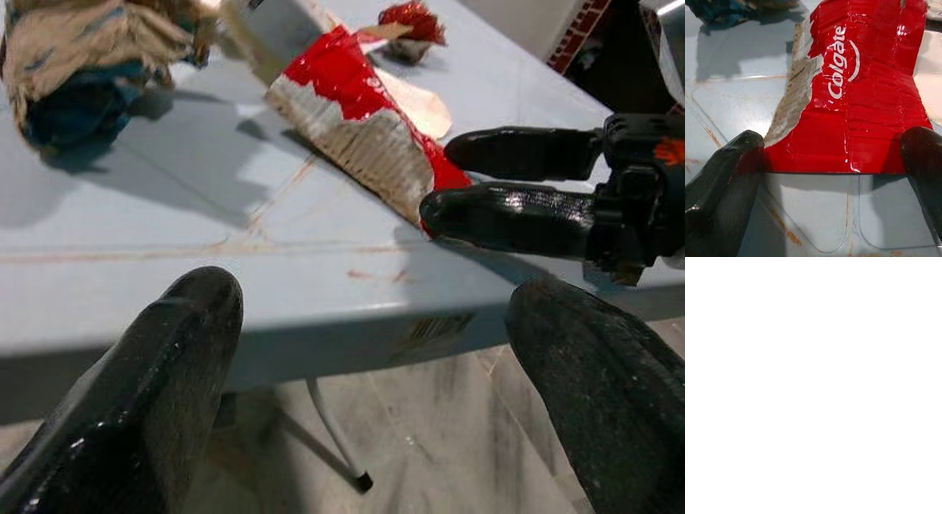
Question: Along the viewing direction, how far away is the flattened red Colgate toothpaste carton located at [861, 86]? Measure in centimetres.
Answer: approx. 10.9 cm

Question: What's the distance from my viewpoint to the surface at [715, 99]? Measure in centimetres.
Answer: approx. 12.5 cm

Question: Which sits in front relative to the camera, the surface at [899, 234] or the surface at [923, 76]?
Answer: the surface at [899, 234]

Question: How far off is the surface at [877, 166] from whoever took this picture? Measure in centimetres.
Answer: approx. 9.5 cm

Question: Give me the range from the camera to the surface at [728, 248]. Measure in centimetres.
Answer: approx. 6.6 cm

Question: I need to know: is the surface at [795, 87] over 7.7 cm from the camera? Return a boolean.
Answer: true

